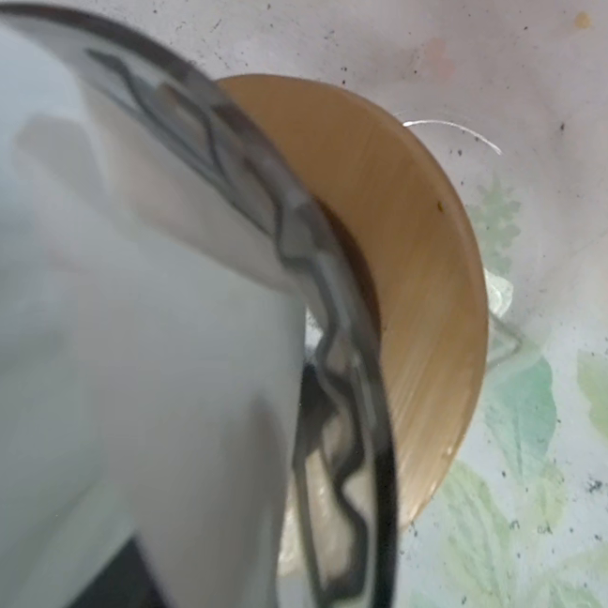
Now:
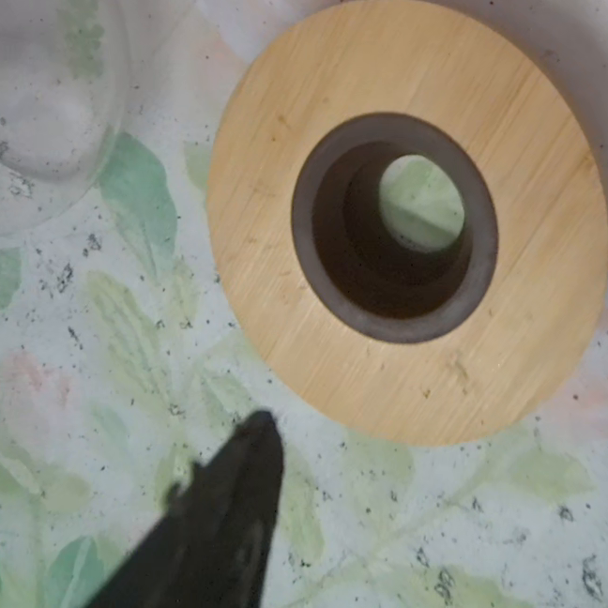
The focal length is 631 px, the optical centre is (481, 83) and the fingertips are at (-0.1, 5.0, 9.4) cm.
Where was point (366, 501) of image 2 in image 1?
out of view
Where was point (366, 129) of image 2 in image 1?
out of view
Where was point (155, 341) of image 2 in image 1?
[505, 540]
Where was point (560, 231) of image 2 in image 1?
out of view
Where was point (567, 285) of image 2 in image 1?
out of view
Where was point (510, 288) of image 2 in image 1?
out of view
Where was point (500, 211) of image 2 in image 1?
out of view
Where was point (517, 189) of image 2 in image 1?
out of view
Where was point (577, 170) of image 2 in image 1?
out of view
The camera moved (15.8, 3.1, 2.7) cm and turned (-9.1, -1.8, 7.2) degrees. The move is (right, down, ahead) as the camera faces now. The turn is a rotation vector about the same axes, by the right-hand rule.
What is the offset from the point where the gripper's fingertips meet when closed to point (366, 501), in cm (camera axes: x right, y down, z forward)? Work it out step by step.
Match in image 1: out of view, so can't triangulate
Depth ≈ 22.2 cm
Right of the camera ≈ -4.0 cm
Down from the camera ≈ 13.7 cm
From the fingertips = (right, down, depth) − fingertips = (-4.0, 13.7, 22.2) − (-0.1, 5.0, 9.4) = (-3.9, 8.7, 12.8) cm
Would the fingertips close on that exact spot? no
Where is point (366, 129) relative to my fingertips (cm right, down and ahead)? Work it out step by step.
Match in image 1: out of view, so can't triangulate
Depth ≈ 17.4 cm
Right of the camera = (x − centre x) × depth / focal length = (366 − 481) × 17.4 / 631 = -3.2 cm
Down from the camera = (y − centre y) × depth / focal length = (129 − 83) × 17.4 / 631 = 1.3 cm
From the fingertips = (right, down, depth) − fingertips = (-3.2, 1.3, 17.4) − (-0.1, 5.0, 9.4) = (-3.1, -3.7, 8.0) cm
Would the fingertips close on that exact spot? no
